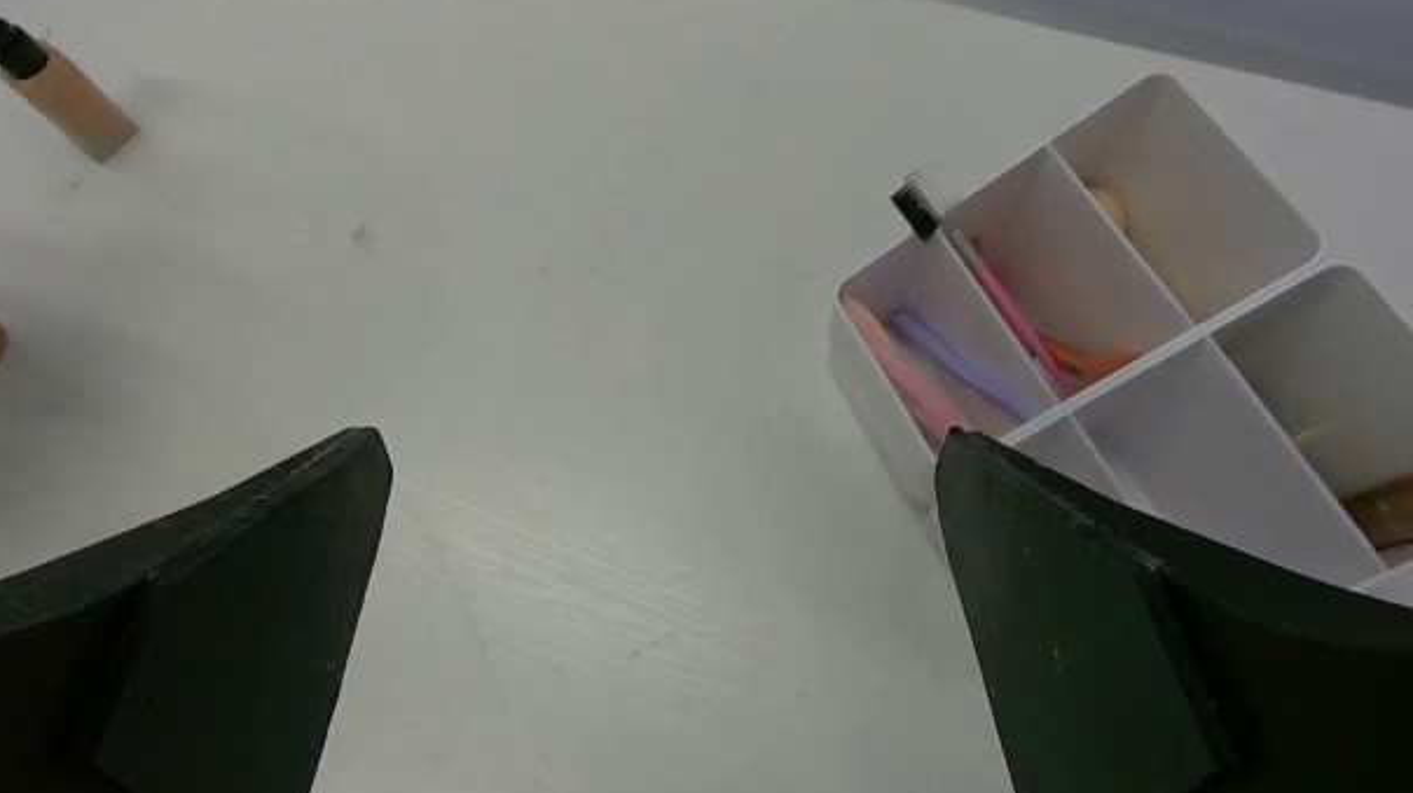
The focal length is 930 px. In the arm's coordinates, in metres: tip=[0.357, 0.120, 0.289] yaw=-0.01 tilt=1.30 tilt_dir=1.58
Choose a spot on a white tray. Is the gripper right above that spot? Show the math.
White tray: at (1133, 375)
Going straight down, the gripper lands at: (719, 647)
Offset right in the picture ≈ 0.157 m
Offset up in the picture ≈ 0.082 m
Picture right, in the arm's axes = (cos(yaw), sin(yaw)) = (cos(-0.01), sin(-0.01)) = (1.000, -0.010)
Picture up, in the arm's axes = (-sin(yaw), cos(yaw)) = (0.010, 1.000)
Move = offset right * picture right + offset up * picture up = 0.157 * (1.000, -0.010) + 0.082 * (0.010, 1.000) = (0.158, 0.080) m
Goal = tip + move = (0.357, 0.120) + (0.158, 0.080) = (0.515, 0.200) m
Length of the move = sqrt(0.158^2 + 0.080^2) = 0.177 m
Lined up (within 0.02 m)? 0.177 >= 0.02, so no
